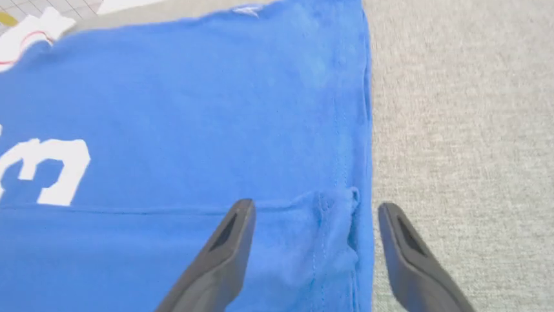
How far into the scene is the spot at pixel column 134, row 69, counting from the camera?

26.4 cm

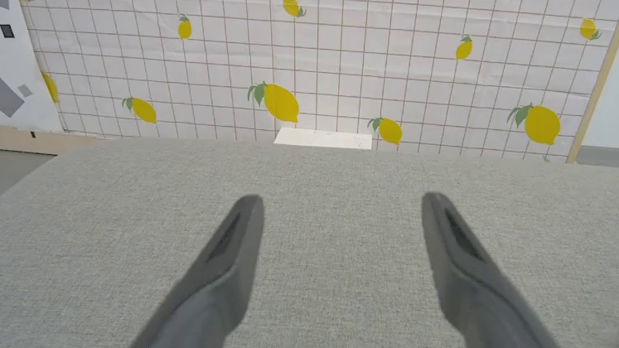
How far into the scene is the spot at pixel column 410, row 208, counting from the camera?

33.0 cm

